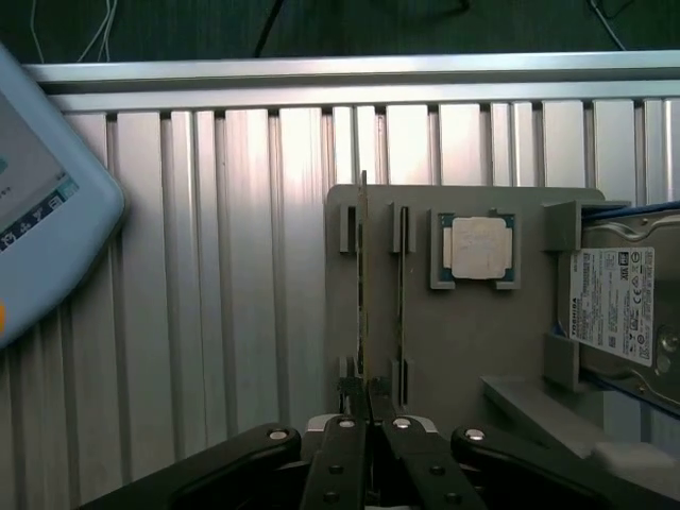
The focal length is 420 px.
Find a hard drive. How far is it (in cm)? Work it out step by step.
Location: (622, 307)
Opposite edges: (619, 209), (619, 388)
Size in the image = 388 − 209 = 179 px
True size ≈ 10.4 cm
Depth = focal length × true size ÷ size in the image = 420 × 10.4 ÷ 179 = 24.4 cm
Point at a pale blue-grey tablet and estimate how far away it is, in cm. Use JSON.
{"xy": [43, 223], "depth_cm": 27.1}
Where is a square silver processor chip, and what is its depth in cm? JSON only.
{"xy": [479, 247], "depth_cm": 29.0}
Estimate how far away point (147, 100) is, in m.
0.305
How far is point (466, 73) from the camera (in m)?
0.311
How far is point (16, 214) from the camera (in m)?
0.273
